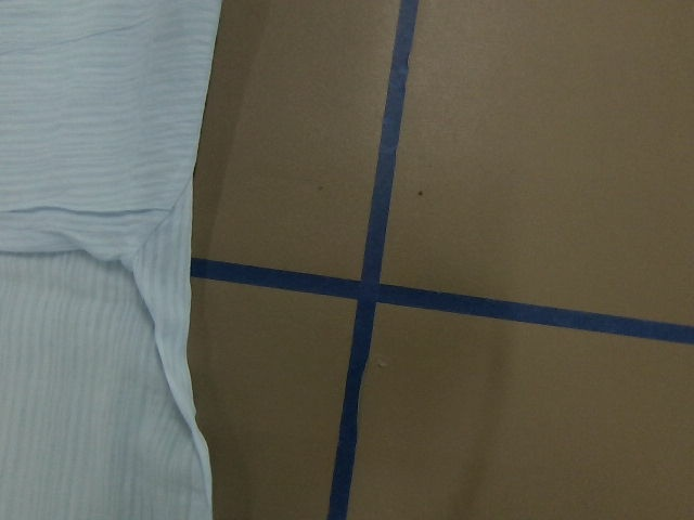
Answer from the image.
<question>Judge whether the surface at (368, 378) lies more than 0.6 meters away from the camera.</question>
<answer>no</answer>
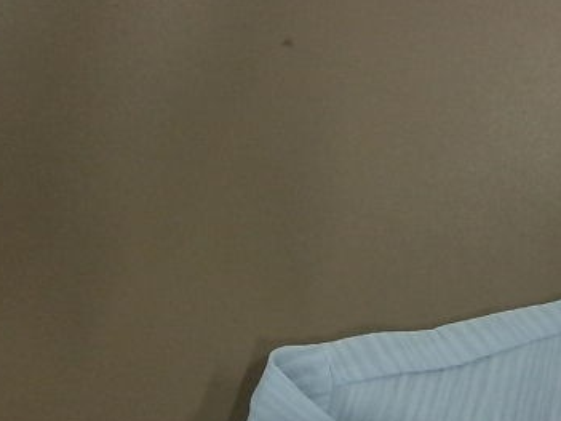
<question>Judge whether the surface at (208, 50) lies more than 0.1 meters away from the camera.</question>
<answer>yes</answer>
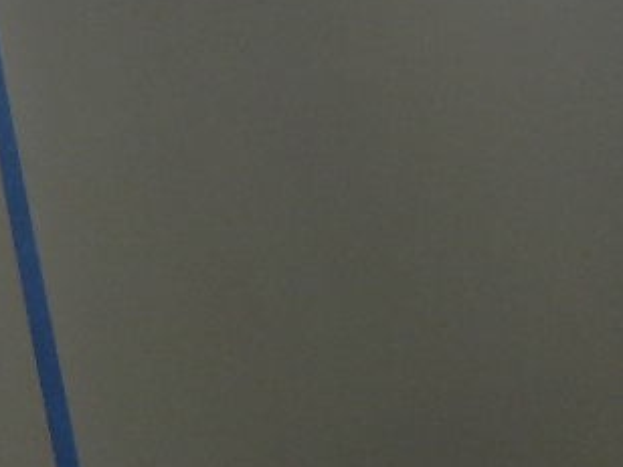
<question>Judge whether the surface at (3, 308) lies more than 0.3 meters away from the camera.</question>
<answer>yes</answer>
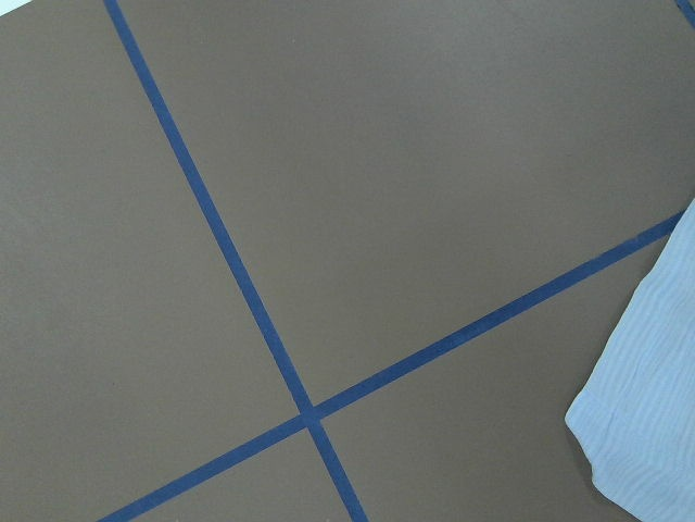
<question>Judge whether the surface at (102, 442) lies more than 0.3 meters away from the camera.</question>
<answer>yes</answer>
